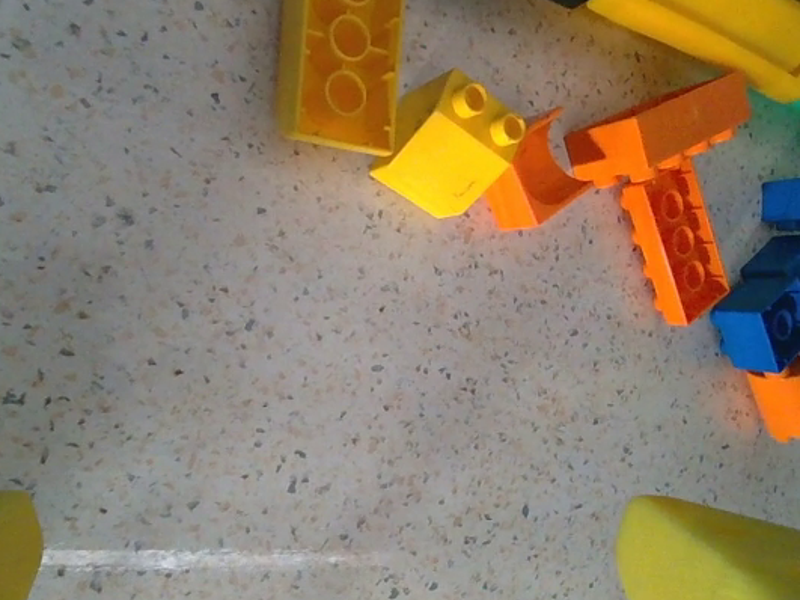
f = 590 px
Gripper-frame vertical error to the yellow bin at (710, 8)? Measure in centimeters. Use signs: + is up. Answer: 7.4
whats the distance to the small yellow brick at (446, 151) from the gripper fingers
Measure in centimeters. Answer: 12.5
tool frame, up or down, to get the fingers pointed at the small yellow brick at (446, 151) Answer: up
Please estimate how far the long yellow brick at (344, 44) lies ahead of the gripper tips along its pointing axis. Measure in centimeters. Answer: 11.7
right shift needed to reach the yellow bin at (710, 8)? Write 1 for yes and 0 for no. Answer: 1
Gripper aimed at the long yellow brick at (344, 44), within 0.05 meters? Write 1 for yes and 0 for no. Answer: 0
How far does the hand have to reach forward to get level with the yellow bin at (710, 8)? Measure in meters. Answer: 0.162
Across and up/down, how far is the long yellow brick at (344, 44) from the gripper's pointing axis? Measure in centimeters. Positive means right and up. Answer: (0.4, 6.4)
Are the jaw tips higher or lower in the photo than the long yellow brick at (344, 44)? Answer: lower
